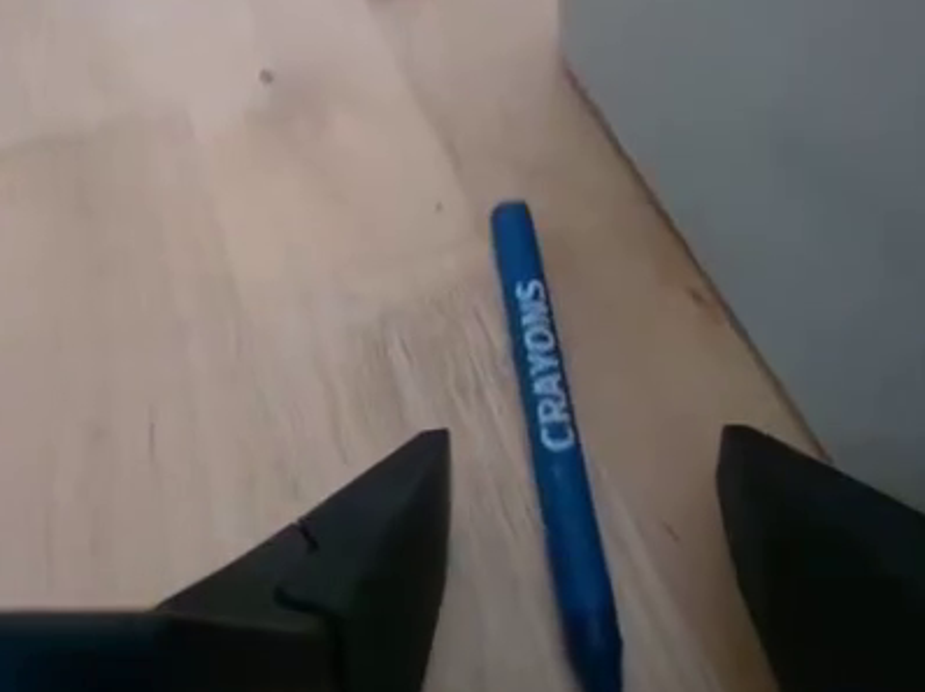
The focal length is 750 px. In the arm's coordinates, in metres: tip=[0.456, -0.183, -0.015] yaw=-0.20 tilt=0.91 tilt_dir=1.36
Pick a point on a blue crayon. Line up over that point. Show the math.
Blue crayon: pixel (551, 442)
Where the gripper would land: (582, 454)
Gap right in the picture ≈ -0.006 m
Gap up in the picture ≈ -0.002 m
Picture right, in the arm's axes = (cos(yaw), sin(yaw)) = (cos(-0.20), sin(-0.20)) = (0.980, -0.199)
Picture up, in the arm's axes = (-sin(yaw), cos(yaw)) = (0.199, 0.980)
Move = gap right · picture right + gap up · picture up = -0.006 · (0.980, -0.199) + (-0.002) · (0.199, 0.980) = (-0.006, -0.001) m
Target = tip + move = (0.456, -0.183) + (-0.006, -0.001) = (0.450, -0.184) m
Length of the move = √((-0.006)² + (-0.001)²) = 0.006 m
Already lined up (within 0.02 m)? 0.006 < 0.02, so yes
